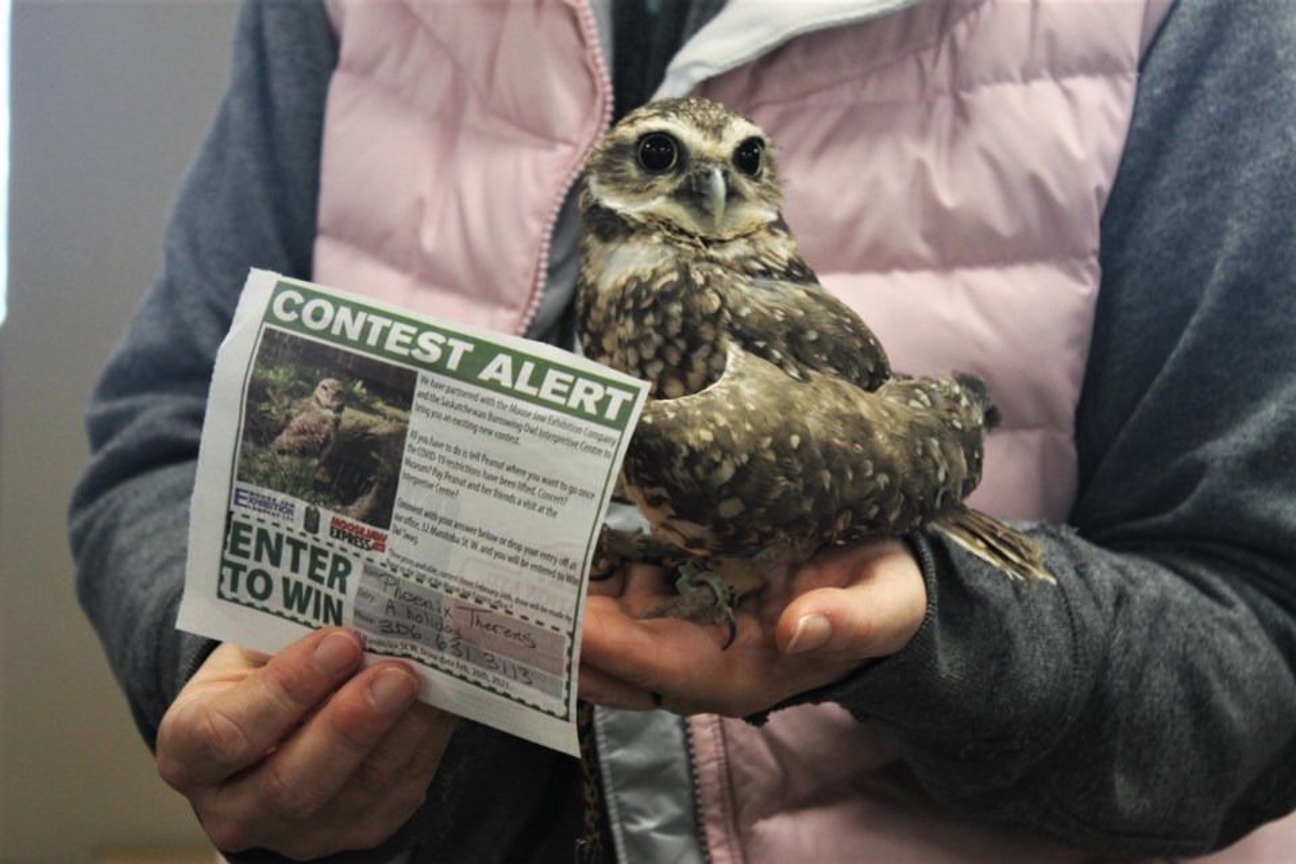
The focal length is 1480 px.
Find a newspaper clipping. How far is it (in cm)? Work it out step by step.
Position in the image: (407, 497)
Opposite edges: (216, 371), (581, 610)
Size in the image = √((581 − 216)² + (610 − 371)²) = 436 px
True size ≈ 14.8 cm
Distance from the camera = focal length × true size ÷ size in the image = 1480 × 14.8 ÷ 436 = 50.2 cm
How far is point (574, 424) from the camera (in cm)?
47.5
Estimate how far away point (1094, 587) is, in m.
0.63
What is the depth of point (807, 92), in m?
0.68
